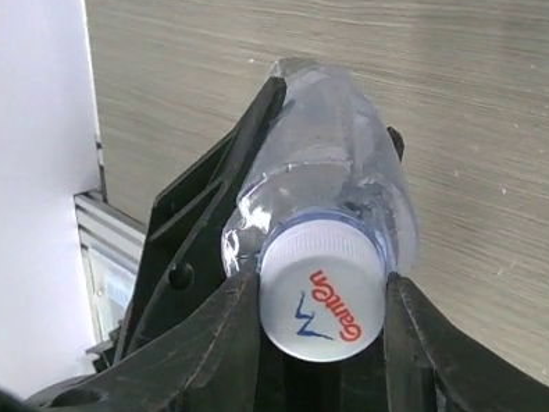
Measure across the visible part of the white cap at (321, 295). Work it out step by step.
Actual size ≈ 3.5 cm
Opposite edges: (319, 361), (324, 219)
Size in pixels = √((324 - 319)² + (361 - 219)²) = 142 px
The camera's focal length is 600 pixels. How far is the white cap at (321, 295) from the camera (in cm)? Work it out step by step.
Distance = focal length × actual size / size in pixels = 600 × 3.5 / 142 = 14.8 cm
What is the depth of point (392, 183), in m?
0.167
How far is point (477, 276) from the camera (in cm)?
40.9
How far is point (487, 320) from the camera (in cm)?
41.5
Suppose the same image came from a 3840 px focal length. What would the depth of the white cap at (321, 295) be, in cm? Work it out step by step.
Distance = focal length × actual size / size in pixels = 3840 × 3.5 / 142 = 94.6 cm
